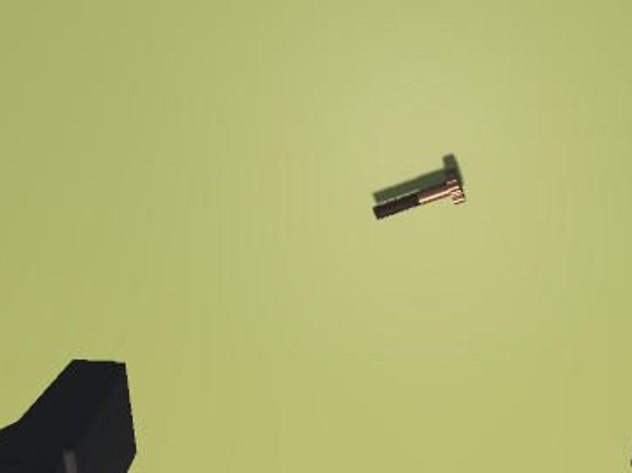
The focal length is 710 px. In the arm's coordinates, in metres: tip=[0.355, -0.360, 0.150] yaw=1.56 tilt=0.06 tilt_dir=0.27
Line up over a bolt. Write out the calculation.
Bolt: pixel (425, 196)
Where the gripper would land: (389, 132)
Gap right in the image ≈ 0.014 m
Gap up in the image ≈ -0.023 m
Image right, in the arm's axes = (cos(yaw), sin(yaw)) = (cos(1.56), sin(1.56)) = (0.011, 1.000)
Image up, in the arm's axes = (-sin(yaw), cos(yaw)) = (-1.000, 0.011)
Move = gap right × image right + gap up × image up = 0.014 × (0.011, 1.000) + (-0.023) × (-1.000, 0.011) = (0.023, 0.014) m
New position = tip + move = (0.355, -0.360) + (0.023, 0.014) = (0.378, -0.346) m
Distance to move = √(0.023² + 0.014²) = 0.027 m
Lined up to begin with (within 0.02 m)? 0.027 ≥ 0.02, so no
